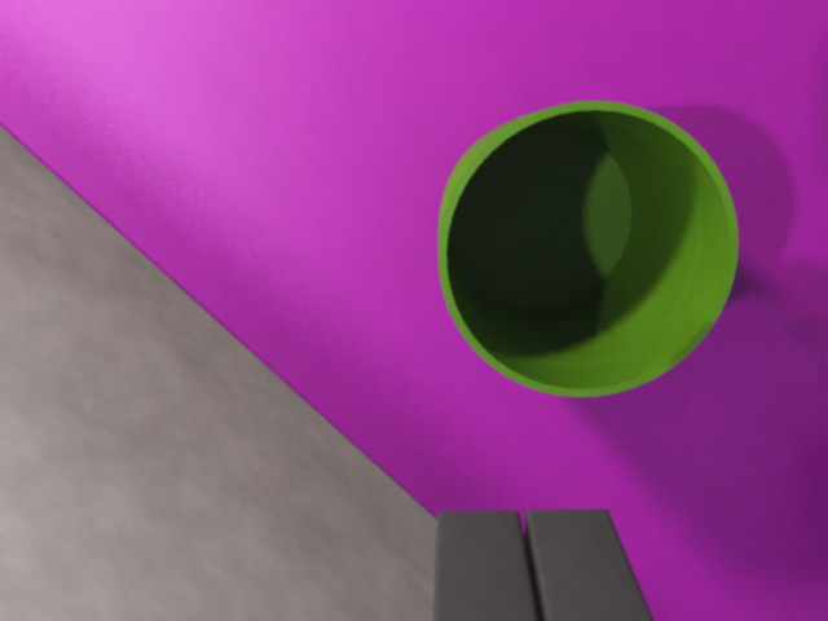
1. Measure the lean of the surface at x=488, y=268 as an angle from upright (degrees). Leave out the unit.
90
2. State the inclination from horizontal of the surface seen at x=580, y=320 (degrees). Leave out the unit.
89
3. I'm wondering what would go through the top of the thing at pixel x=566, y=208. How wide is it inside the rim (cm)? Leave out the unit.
6.2
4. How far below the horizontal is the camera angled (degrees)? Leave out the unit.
77
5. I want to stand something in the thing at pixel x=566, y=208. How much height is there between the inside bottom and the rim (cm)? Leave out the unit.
8.1
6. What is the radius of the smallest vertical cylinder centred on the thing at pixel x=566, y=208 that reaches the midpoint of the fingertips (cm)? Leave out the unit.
3.1
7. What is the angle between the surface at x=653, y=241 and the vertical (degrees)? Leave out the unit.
1
